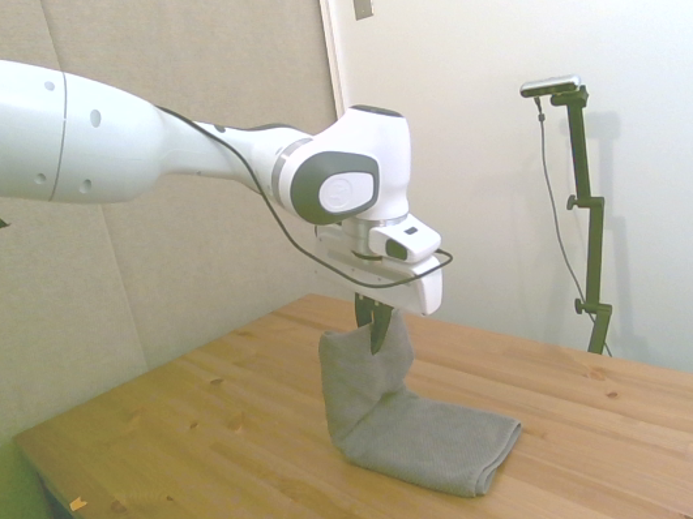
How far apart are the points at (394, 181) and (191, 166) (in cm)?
23.3
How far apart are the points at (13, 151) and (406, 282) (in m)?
0.425
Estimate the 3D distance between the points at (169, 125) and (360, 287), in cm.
32.3
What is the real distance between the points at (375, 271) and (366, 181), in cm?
15.1
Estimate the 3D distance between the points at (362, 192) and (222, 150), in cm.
17.2
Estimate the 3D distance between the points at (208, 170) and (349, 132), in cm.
17.1
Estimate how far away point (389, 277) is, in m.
0.674
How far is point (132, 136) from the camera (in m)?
0.435
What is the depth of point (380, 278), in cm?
68.5
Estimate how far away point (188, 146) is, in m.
0.571
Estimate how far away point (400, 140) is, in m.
0.609
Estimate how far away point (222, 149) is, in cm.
60.2
